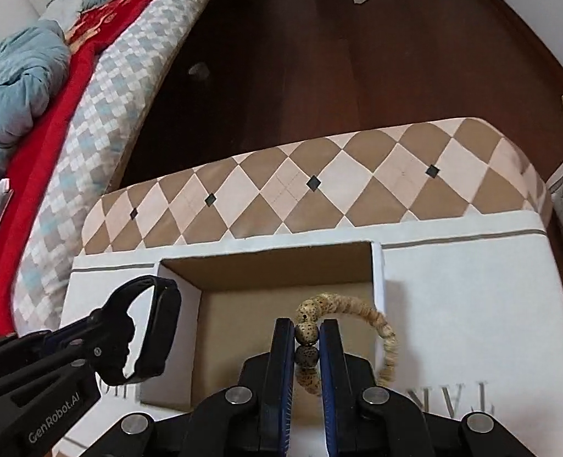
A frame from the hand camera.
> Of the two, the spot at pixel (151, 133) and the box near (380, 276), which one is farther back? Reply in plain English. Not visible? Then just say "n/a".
The more distant is the spot at pixel (151, 133).
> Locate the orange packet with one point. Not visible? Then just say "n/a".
n/a
